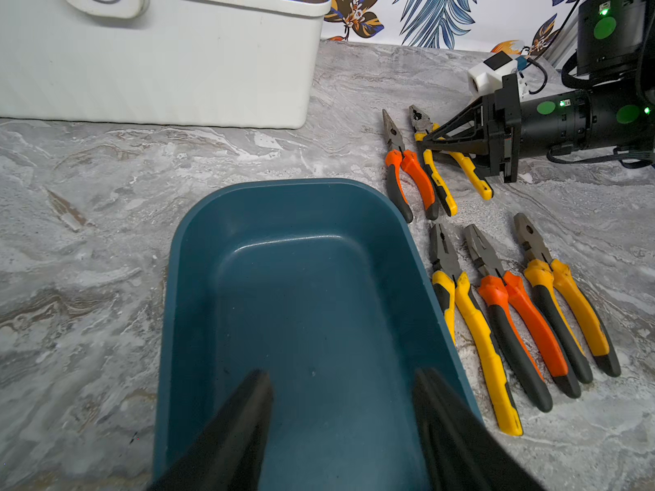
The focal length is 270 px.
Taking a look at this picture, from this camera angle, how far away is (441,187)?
30.6cm

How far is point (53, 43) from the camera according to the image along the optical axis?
0.216 metres

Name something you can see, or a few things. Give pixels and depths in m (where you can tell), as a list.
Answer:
- teal box (296, 186)
- yellow pliers (432, 167): 0.322 m

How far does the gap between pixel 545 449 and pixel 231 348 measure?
0.254 metres

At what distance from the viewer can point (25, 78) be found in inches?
9.39

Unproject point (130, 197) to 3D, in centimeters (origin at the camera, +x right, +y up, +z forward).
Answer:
(-17.7, 4.1, 25.7)

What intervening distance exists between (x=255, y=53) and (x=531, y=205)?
0.362 metres

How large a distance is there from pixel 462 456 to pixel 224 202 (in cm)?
19.6

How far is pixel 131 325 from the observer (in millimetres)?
210

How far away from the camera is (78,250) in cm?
23.0

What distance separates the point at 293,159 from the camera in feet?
1.015

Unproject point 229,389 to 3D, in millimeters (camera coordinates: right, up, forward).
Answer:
(-66, -92, 198)

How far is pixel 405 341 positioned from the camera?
22.2 centimetres

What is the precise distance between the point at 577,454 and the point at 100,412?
13.63 inches

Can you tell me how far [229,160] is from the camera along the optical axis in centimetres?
29.5

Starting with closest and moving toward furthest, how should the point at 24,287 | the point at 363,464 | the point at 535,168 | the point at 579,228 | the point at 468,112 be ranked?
1. the point at 363,464
2. the point at 24,287
3. the point at 468,112
4. the point at 579,228
5. the point at 535,168

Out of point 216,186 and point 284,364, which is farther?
point 216,186

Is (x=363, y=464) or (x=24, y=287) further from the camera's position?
(x=24, y=287)
